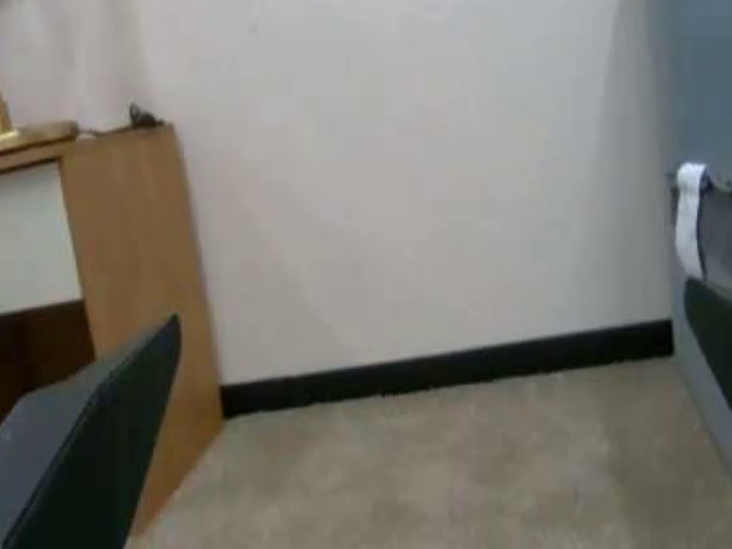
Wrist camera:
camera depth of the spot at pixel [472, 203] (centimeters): 107.9
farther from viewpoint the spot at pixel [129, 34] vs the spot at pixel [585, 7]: spot at pixel [129, 34]
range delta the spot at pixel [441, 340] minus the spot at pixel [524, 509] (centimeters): 34.5
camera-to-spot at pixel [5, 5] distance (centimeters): 118.7
